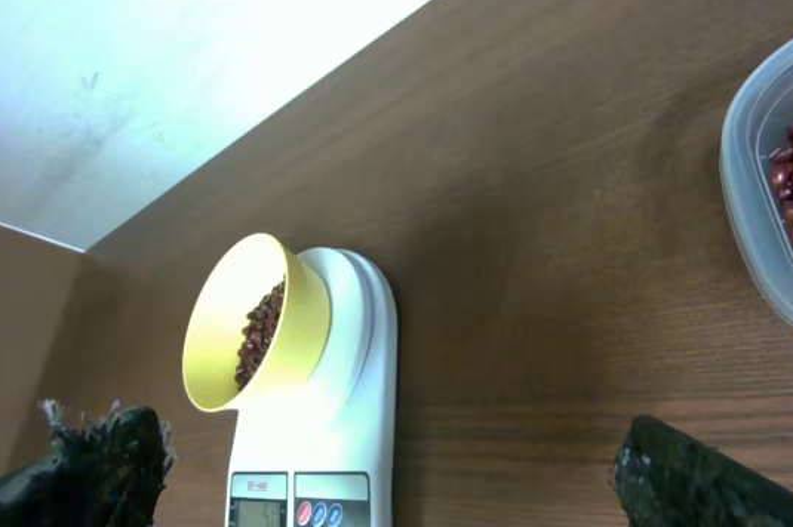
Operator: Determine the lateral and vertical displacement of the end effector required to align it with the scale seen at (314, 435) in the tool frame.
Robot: 0.054 metres left, then 0.159 metres down
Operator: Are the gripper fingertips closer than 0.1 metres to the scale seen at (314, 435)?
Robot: No
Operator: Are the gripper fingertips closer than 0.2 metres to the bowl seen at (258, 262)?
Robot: No
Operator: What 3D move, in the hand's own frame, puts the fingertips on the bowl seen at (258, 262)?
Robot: 0.103 metres left, then 0.077 metres down, then 0.246 metres forward
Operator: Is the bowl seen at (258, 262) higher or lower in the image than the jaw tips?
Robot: Higher
